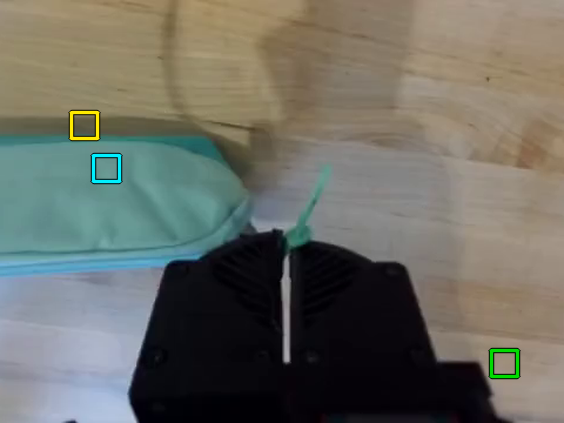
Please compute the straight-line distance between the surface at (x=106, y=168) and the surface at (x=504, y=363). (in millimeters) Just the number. 334
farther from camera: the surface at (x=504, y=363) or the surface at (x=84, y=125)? surface at (x=504, y=363)
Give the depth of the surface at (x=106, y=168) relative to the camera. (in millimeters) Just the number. 230
